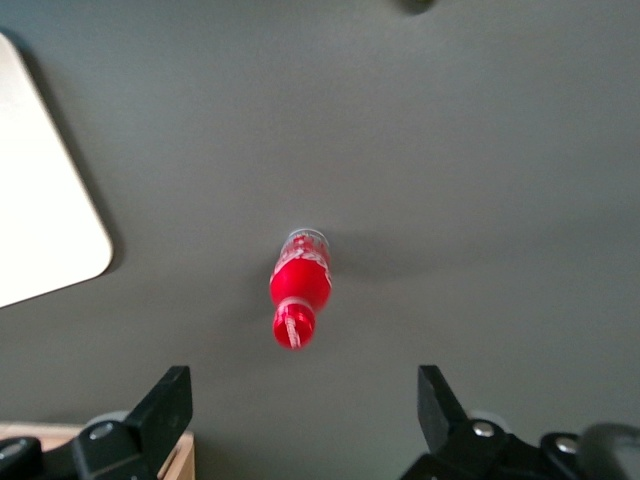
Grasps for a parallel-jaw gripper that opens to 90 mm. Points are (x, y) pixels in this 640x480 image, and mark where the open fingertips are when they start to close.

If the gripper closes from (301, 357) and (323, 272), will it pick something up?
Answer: Yes

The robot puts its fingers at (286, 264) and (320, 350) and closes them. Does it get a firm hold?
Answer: Yes

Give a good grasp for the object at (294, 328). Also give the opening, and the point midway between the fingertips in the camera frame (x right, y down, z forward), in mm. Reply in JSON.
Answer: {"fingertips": [[261, 298], [331, 305]], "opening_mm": 49, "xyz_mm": [-20, 43, 272]}

